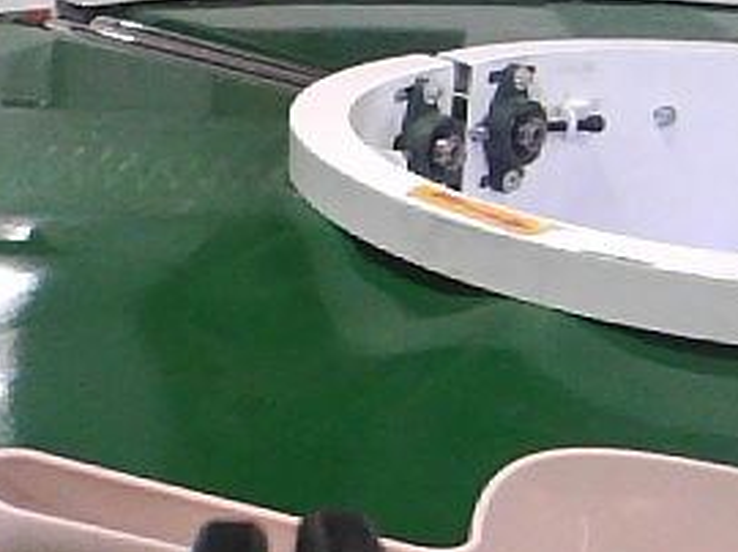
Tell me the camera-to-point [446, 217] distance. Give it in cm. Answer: Around 68.1 cm
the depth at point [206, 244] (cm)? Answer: Around 73.0 cm
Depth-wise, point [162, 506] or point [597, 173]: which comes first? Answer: Point [162, 506]
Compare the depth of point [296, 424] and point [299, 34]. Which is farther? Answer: Point [299, 34]
